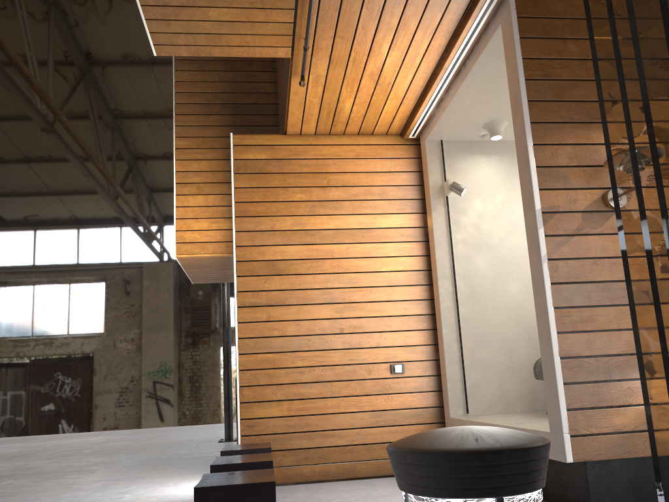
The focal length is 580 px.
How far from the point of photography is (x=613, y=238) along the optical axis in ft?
10.6

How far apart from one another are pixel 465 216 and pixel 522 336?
1.17m

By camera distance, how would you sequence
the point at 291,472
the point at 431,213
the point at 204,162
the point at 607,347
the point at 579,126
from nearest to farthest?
the point at 607,347 < the point at 579,126 < the point at 291,472 < the point at 431,213 < the point at 204,162

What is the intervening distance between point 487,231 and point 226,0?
2.91 metres

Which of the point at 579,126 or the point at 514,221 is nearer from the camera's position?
the point at 579,126

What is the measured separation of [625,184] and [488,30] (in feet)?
11.0

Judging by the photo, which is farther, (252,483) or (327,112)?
(327,112)

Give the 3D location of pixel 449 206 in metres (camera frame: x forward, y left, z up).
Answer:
(5.16, -1.03, 0.65)

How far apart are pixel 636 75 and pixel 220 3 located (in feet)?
10.5

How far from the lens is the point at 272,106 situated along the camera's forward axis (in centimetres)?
660

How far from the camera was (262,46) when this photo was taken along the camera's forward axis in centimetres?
391

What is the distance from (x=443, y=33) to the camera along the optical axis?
3893 mm

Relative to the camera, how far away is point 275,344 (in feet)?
16.2

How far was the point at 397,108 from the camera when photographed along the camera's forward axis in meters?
4.92

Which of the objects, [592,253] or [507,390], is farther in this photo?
[507,390]

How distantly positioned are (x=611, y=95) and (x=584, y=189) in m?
2.68

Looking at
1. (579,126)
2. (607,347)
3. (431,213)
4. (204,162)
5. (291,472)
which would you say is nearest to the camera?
(607,347)

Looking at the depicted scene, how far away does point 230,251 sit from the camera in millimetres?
6232

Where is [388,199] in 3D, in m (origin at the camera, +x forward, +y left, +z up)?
(5.30, -0.49, 0.74)

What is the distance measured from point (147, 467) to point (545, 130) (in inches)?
215

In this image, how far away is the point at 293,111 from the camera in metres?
4.86

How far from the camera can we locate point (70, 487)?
5345 mm

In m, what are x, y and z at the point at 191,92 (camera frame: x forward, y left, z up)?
(6.53, 1.62, 2.11)
